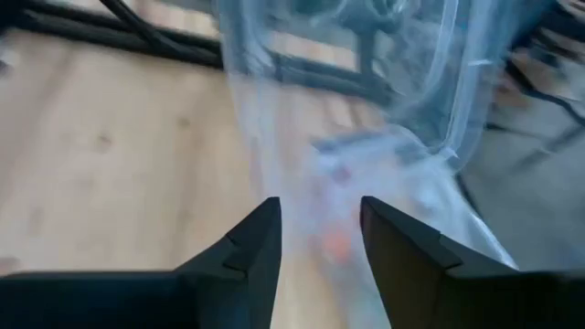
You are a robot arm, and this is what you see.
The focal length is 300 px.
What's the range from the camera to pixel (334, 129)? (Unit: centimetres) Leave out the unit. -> 61.5
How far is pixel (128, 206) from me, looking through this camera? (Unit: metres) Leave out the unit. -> 0.396
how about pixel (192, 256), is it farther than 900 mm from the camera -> No.
